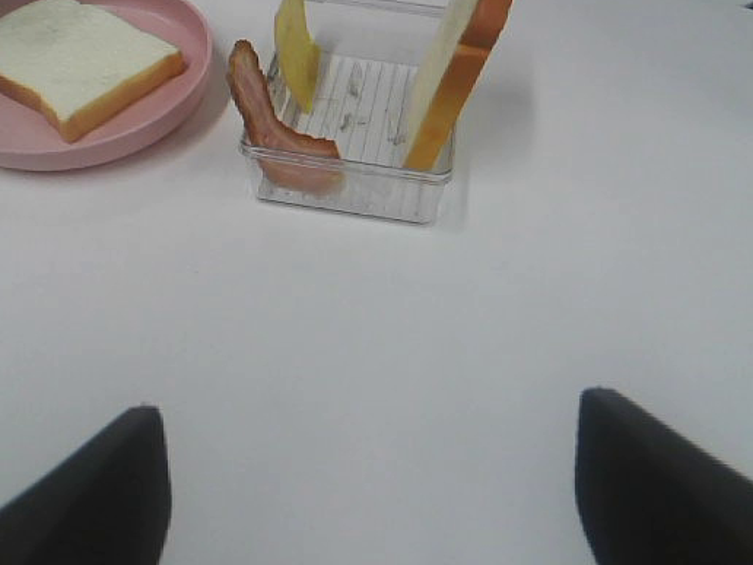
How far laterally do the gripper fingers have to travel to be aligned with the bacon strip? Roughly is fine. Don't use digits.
Left five centimetres.
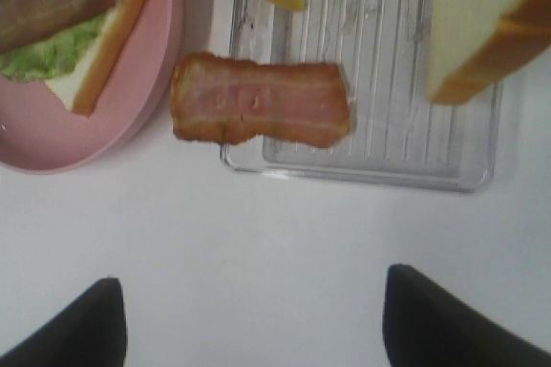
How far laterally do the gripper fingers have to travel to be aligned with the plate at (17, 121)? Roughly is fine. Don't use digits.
Left seventeen centimetres.
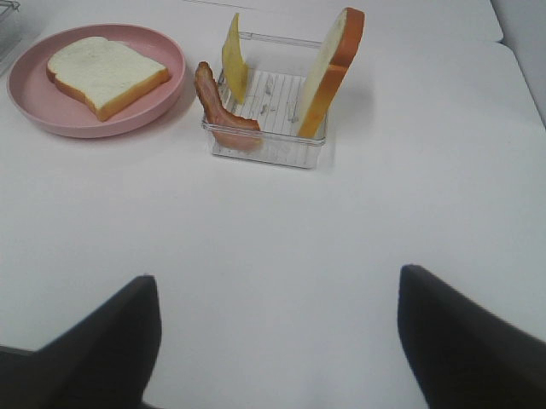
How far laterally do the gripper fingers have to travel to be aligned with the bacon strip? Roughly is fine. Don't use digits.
Left five centimetres.
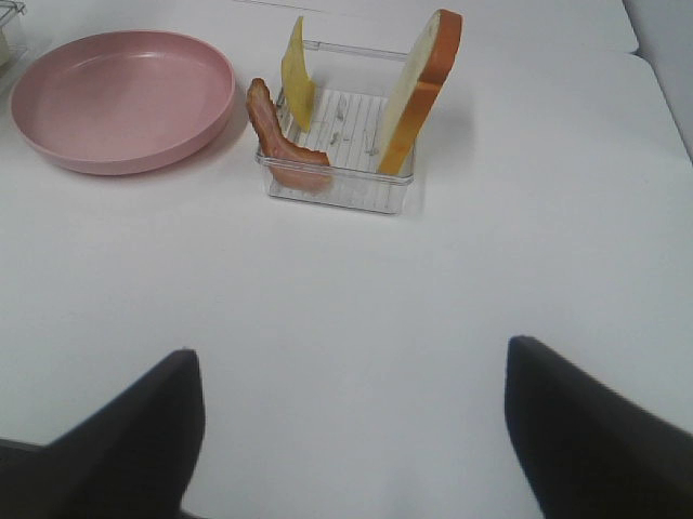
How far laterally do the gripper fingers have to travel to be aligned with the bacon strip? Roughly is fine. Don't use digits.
Left five centimetres.
